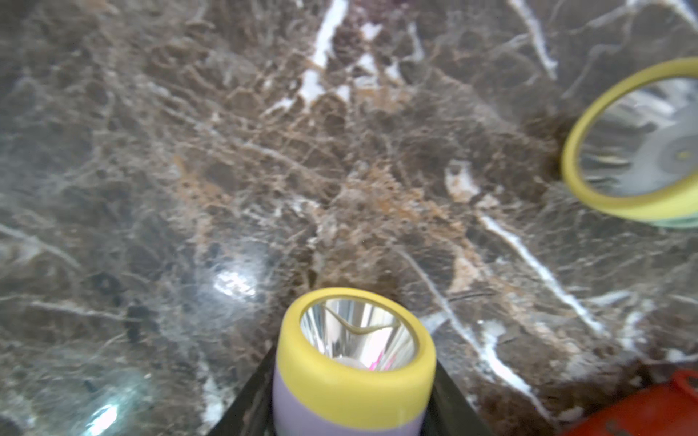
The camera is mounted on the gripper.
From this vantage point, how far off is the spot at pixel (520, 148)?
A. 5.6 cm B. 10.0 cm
B
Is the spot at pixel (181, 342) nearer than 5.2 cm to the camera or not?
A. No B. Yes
A
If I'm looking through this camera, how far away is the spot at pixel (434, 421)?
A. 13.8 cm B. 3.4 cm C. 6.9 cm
C
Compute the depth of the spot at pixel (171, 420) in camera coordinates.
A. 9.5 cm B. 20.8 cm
A
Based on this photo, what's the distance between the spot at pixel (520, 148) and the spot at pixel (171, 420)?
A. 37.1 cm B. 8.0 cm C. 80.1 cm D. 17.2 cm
D
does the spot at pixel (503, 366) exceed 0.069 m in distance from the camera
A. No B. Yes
B
